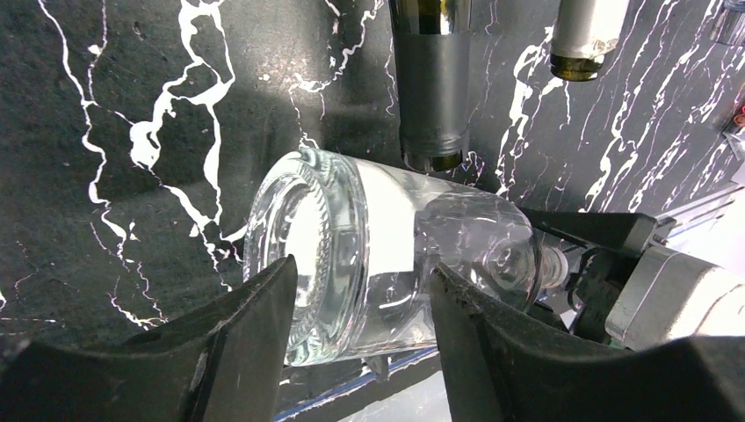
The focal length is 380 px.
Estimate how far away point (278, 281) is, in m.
0.116
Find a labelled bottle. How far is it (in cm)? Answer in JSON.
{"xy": [368, 220], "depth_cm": 13.7}
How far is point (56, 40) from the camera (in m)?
0.126
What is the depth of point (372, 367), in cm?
34.9
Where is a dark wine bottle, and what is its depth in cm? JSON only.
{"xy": [430, 22], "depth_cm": 12.6}
